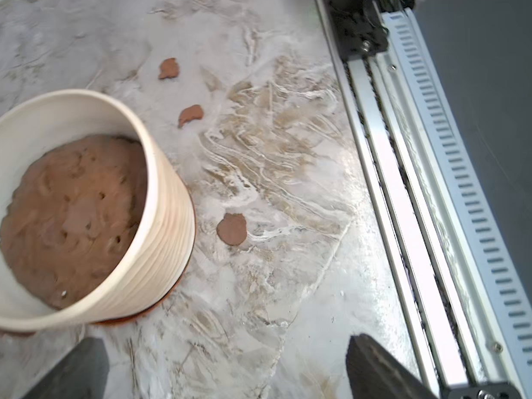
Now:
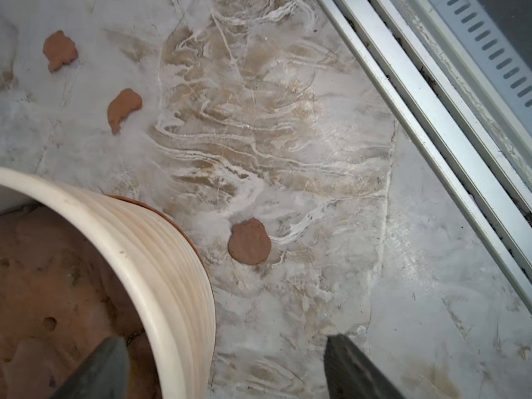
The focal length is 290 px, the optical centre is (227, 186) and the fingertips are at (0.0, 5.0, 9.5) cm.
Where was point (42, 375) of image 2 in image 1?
[86, 219]
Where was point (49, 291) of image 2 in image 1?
[108, 180]
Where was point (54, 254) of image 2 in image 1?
[119, 164]
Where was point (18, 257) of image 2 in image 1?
[101, 158]
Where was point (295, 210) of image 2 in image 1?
[272, 222]
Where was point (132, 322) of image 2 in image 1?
[139, 214]
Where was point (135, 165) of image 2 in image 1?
[182, 151]
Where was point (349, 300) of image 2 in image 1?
[284, 299]
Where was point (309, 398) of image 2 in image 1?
[227, 353]
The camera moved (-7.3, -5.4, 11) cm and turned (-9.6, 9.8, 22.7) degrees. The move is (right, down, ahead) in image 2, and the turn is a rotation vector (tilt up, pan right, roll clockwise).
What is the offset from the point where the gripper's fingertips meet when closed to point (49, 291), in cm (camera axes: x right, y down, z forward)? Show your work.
Match in image 1: (108, 180)
Lens distortion: small, but non-square pixels can throw off triangulation
Depth: about 17.3 cm
Right of the camera: about -10.6 cm
Down from the camera: about 5.8 cm
Offset = (right, down, depth) - fingertips = (-10.6, 5.8, 17.3) - (0.0, 5.0, 9.5) = (-10.6, 0.8, 7.8) cm
Between the fingers? no
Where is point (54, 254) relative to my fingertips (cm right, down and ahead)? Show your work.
Match in image 1: (119, 164)
Lens distortion: small
With the camera's turn undone = (119, 164) rotated by (9.6, -9.8, -22.7) degrees = (47, 170)
Parallax in y = 170 - 254 = -84 px
Pixels from centre = 170 - 186 = -16 px
Depth = (focal length * move down - pixels from centre * move ahead) / parallax = (290 * (-5.4) - (-16) * 11) / (-84) = (-1566 - (-176)) / (-84) = -1390 / (-84) = 16.5 cm
Right of the camera: about -9.9 cm
Down from the camera: about 3.6 cm
Offset = (right, down, depth) - fingertips = (-9.9, 3.6, 16.5) - (0.0, 5.0, 9.5) = (-9.9, -1.4, 7.0) cm
Between the fingers? no
